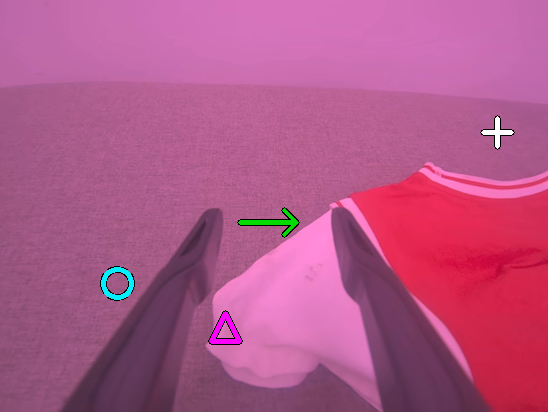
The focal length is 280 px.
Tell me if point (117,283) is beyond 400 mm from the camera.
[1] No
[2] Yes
[1] No
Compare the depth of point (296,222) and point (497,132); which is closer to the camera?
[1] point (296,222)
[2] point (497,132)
[1] point (296,222)
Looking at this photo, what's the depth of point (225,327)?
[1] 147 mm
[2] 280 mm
[1] 147 mm
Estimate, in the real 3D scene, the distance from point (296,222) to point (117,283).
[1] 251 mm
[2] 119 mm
[2] 119 mm
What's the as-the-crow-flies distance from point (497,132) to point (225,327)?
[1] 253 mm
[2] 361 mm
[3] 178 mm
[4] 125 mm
[2] 361 mm
